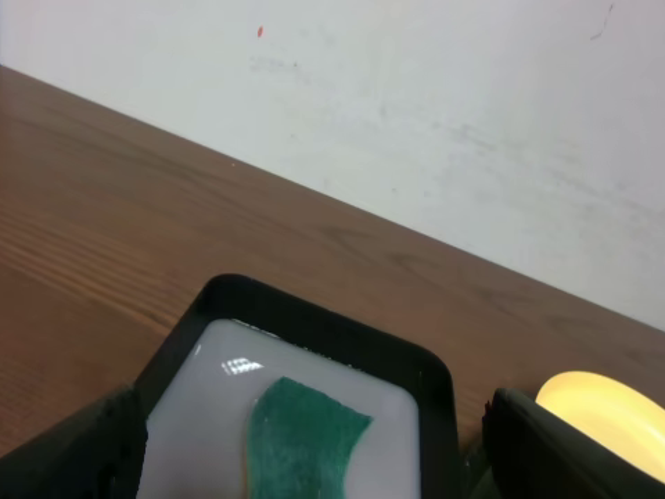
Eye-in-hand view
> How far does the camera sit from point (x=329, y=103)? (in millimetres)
553
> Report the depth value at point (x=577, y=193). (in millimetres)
561
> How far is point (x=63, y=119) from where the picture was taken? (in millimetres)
532
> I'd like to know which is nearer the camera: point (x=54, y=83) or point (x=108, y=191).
point (x=108, y=191)
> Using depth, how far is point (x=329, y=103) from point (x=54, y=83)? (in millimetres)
382
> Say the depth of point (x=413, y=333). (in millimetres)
425
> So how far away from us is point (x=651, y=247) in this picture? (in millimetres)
580
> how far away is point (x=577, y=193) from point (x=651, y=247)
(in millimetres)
125
